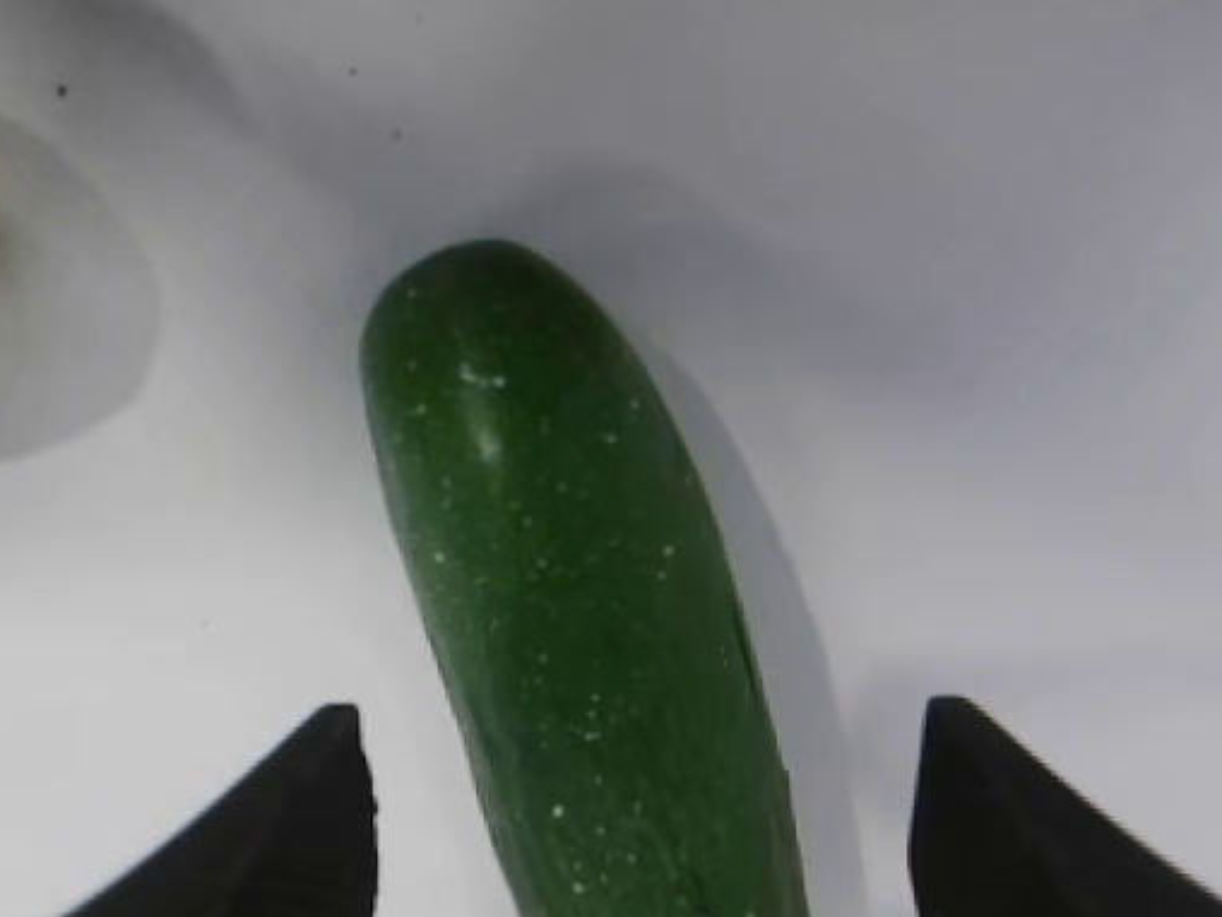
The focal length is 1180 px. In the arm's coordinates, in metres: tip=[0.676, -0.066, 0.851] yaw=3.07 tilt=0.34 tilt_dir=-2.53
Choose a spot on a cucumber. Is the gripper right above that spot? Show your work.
Cucumber: pixel (600, 699)
Going straight down, the gripper lands at: (586, 702)
Error right in the image ≈ 0.002 m
Error up in the image ≈ 0.000 m
Image right, in the arm's axes = (cos(yaw), sin(yaw)) = (cos(3.07), sin(3.07)) = (-0.997, 0.072)
Image up, in the arm's axes = (-sin(yaw), cos(yaw)) = (-0.072, -0.997)
Move = error right × image right + error up × image up = 0.002 × (-0.997, 0.072) + 0.000 × (-0.072, -0.997) = (-0.002, 0.000) m
Target = tip + move = (0.676, -0.066) + (-0.002, 0.000) = (0.674, -0.066) m
Length of the move = √((-0.002)² + 0.000²) = 0.002 m
Lined up (within 0.02 m)? 0.002 < 0.02, so yes
